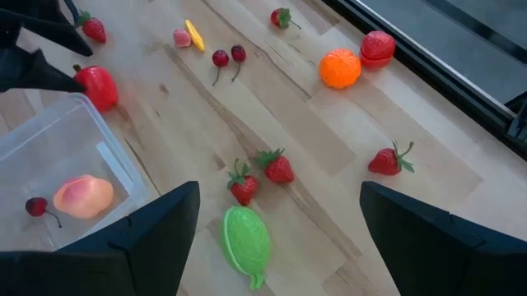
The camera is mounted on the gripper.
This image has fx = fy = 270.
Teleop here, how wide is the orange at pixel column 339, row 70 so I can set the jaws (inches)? Around 2.0 in.
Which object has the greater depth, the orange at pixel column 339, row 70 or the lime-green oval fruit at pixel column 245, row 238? The orange.
